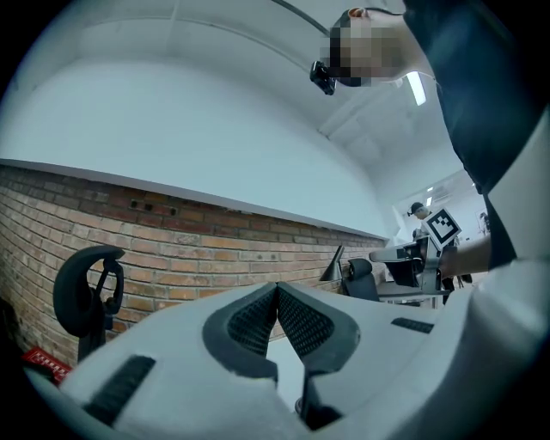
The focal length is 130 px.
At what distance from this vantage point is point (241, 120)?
2.458ft

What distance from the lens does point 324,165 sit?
3.822ft

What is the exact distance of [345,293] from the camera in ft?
2.965

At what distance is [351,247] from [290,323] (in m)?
1.406

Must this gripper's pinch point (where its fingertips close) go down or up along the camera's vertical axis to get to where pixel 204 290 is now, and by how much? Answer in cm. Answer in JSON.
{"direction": "down", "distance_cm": 25.4}

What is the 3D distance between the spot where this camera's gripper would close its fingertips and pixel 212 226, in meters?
0.588

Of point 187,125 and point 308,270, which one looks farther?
point 308,270

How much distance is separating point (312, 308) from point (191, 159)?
2.202 feet

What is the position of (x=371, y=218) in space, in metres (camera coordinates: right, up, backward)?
(1.278, 0.024, -1.487)

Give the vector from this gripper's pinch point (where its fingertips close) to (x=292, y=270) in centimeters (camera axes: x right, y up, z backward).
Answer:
(9.9, -25.5, -65.7)

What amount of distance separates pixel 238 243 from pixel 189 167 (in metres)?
0.431

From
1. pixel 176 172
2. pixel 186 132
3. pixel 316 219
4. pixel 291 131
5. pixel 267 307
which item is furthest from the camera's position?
pixel 291 131

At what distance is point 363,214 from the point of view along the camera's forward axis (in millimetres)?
1344

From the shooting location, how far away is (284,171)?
2.618 ft

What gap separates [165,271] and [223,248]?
0.932 feet

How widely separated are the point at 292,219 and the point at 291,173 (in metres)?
0.313

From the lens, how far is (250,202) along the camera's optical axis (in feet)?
1.948

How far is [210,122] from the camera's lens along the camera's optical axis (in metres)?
0.609

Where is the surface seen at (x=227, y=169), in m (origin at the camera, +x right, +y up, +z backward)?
(-0.231, 0.245, -0.578)

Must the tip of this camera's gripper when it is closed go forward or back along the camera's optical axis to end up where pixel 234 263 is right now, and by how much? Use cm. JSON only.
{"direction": "forward", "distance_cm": 49.1}

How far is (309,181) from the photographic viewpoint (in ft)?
3.016

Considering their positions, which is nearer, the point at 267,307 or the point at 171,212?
the point at 267,307

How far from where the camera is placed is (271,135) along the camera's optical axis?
86.9 centimetres

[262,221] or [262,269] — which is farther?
[262,221]

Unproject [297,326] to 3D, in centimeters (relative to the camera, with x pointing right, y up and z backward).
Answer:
(1.6, -7.5, -7.5)

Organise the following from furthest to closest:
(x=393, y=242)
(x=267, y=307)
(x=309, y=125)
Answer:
(x=393, y=242) > (x=309, y=125) > (x=267, y=307)

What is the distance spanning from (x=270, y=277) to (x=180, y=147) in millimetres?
799
